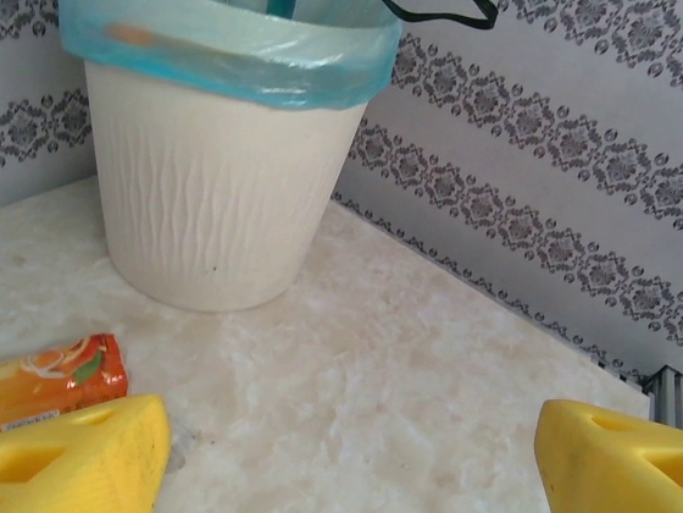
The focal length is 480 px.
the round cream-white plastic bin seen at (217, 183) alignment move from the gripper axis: 10.4 centimetres to the left; 4.7 centimetres down
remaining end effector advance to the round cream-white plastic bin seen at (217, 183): 28.3 centimetres
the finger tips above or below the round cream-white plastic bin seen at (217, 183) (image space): below
